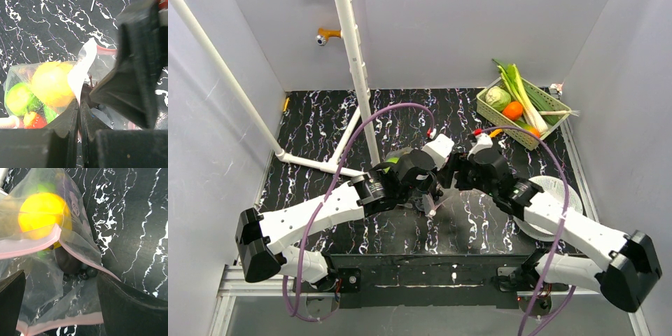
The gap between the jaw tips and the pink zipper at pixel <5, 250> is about 6.5cm.
